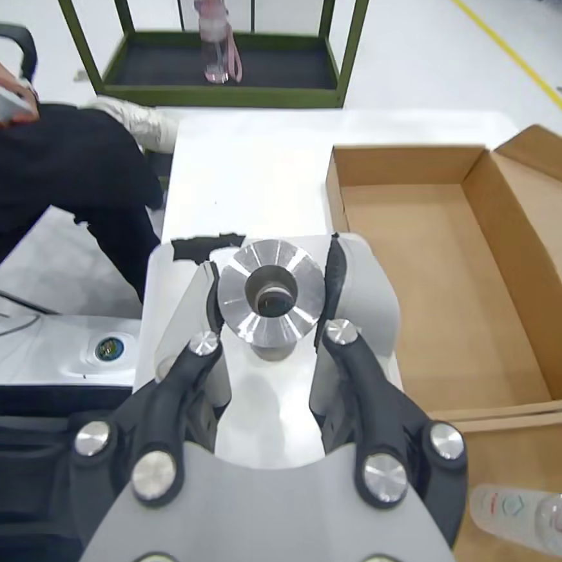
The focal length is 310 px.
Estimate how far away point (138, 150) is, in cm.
56.4
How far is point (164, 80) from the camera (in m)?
0.881
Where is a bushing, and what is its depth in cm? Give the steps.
Location: (243, 300)
Opposite edges: (232, 255), (310, 330)
Size in the image = √((310 − 232)² + (330 − 255)²) = 108 px
Real size ≈ 3.8 cm
Depth = focal length × real size / size in the image = 310 × 3.8 / 108 = 10.9 cm
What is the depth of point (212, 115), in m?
0.522
